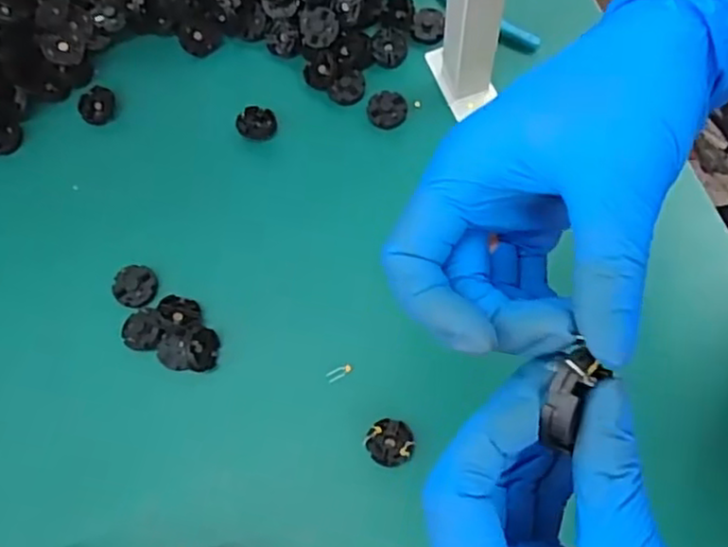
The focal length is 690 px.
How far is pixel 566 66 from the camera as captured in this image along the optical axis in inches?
8.67

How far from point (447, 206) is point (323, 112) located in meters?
0.380

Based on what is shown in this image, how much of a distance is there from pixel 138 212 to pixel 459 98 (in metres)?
0.272

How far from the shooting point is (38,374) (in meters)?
0.515

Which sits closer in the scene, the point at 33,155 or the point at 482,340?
the point at 482,340

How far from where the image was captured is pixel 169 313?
19.64 inches

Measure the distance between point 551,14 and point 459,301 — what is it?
49.7cm

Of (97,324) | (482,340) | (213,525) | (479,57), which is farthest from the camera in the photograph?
(479,57)

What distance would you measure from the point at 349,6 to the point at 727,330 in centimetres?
38.4

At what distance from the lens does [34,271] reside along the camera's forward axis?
53.4 cm

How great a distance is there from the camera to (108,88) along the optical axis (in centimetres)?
58.0

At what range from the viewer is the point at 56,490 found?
1.580 feet

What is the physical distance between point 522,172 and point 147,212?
0.398 m

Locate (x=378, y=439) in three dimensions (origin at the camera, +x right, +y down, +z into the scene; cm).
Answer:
(1.0, 11.2, 46.8)

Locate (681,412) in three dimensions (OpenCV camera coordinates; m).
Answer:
(0.232, 0.101, 0.505)

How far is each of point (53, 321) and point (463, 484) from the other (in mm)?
428

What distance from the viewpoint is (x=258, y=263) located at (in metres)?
0.544

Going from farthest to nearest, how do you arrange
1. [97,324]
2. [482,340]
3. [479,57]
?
[479,57] → [97,324] → [482,340]

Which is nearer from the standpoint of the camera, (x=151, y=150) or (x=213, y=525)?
(x=213, y=525)

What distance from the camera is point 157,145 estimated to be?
564 millimetres

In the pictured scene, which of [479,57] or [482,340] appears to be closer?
[482,340]

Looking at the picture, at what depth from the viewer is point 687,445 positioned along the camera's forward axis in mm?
500

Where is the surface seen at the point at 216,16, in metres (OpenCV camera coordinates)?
(-0.123, -0.213, 0.573)
